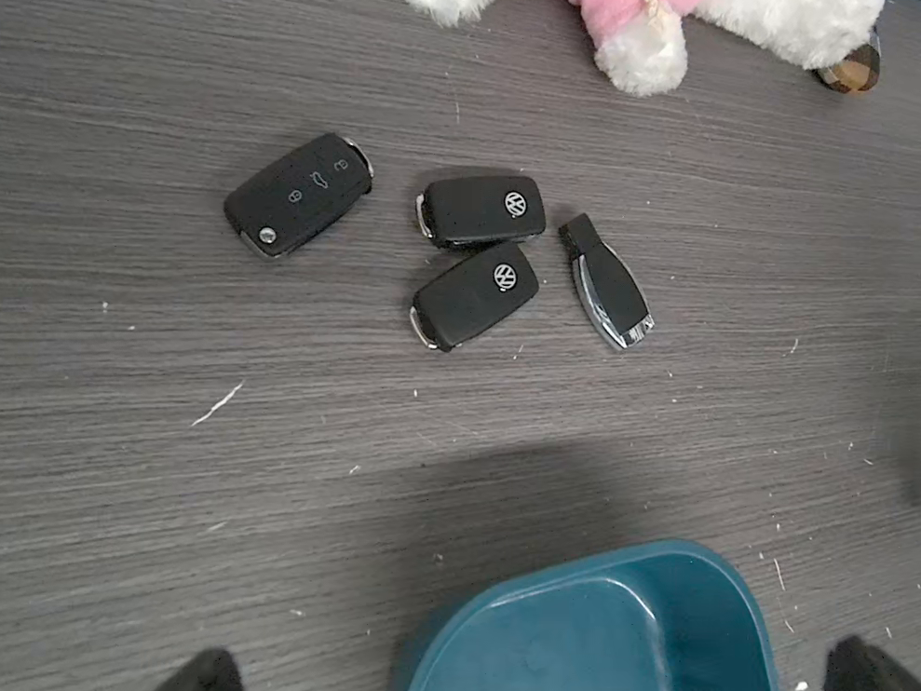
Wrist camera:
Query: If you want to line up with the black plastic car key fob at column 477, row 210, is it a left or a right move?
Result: Left.
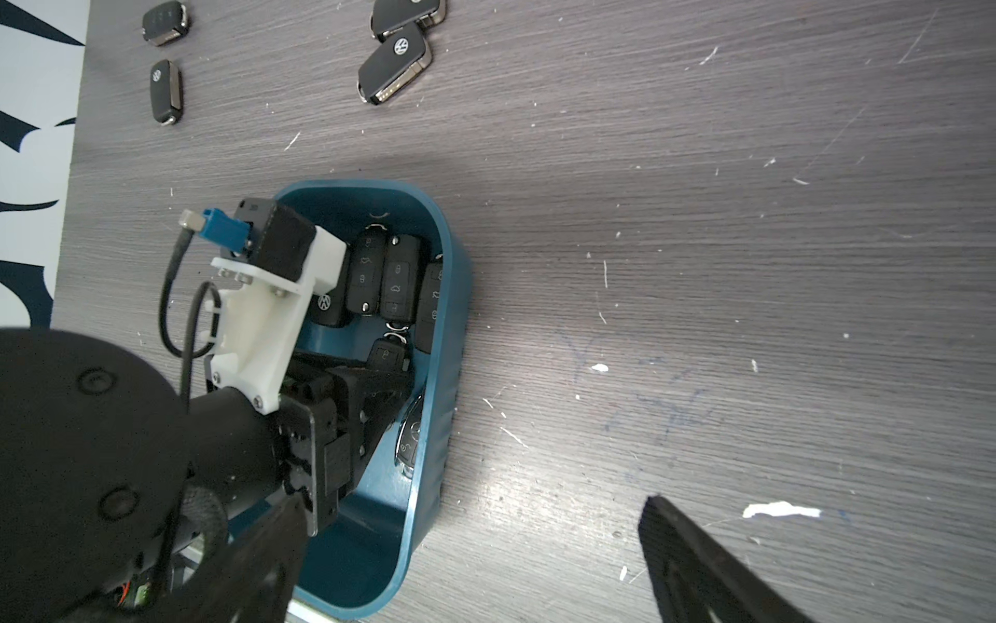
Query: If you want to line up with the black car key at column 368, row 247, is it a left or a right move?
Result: Left.
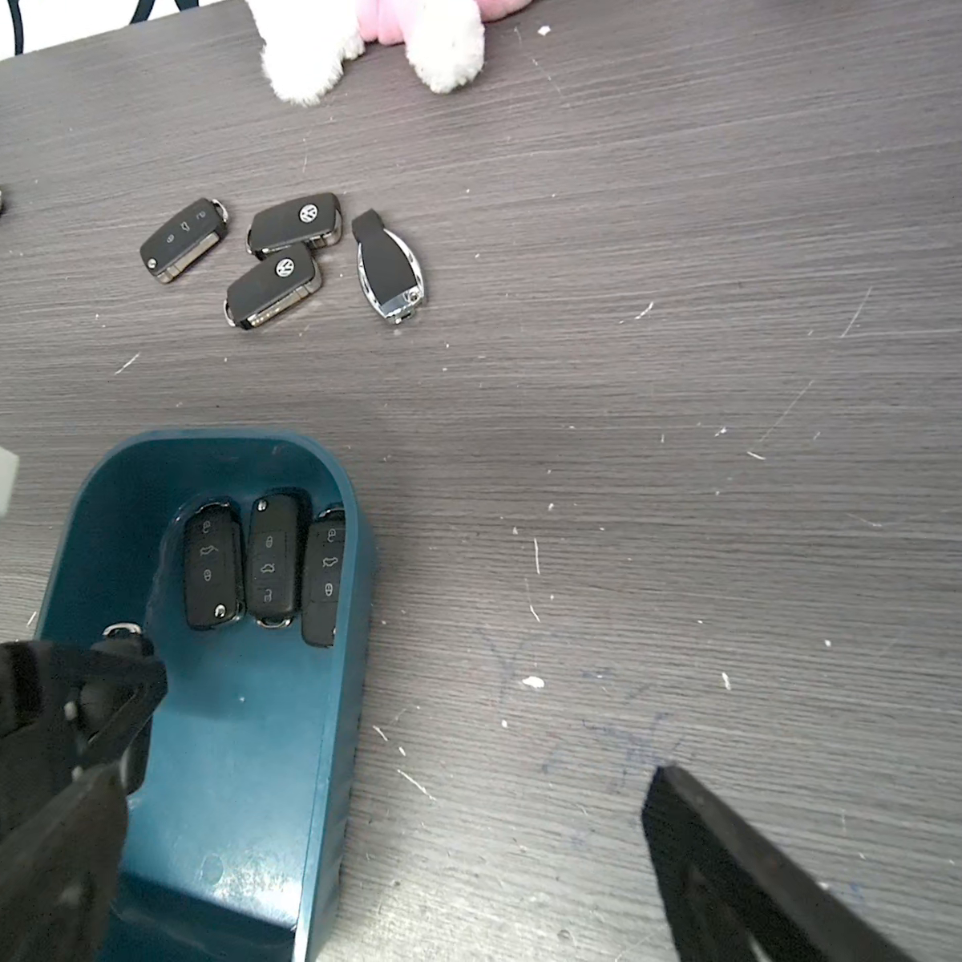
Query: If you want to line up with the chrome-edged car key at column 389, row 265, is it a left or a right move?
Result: Left.
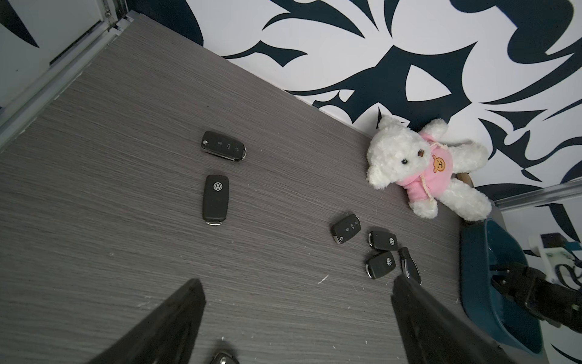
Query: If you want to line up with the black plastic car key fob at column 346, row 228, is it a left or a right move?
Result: Right.
